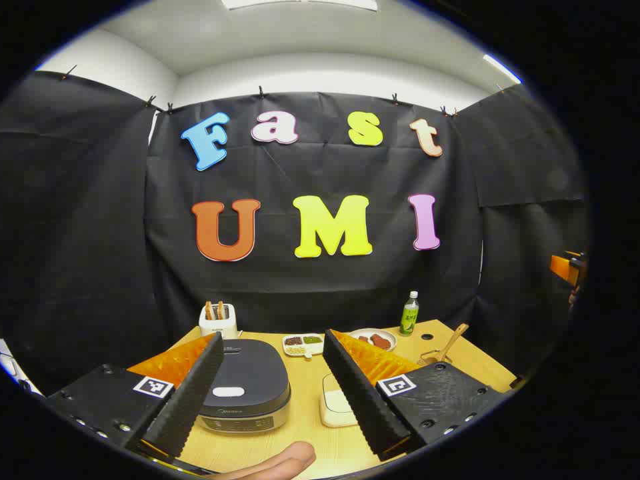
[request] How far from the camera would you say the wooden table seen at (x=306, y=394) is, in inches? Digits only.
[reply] 16.3
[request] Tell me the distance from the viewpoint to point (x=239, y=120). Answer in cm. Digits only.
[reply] 86.1
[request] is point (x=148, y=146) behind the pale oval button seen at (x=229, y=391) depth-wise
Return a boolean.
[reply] True
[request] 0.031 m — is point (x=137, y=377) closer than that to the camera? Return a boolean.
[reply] False
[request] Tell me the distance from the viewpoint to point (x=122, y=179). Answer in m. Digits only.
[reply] 0.579
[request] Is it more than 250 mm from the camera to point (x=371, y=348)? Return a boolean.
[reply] False
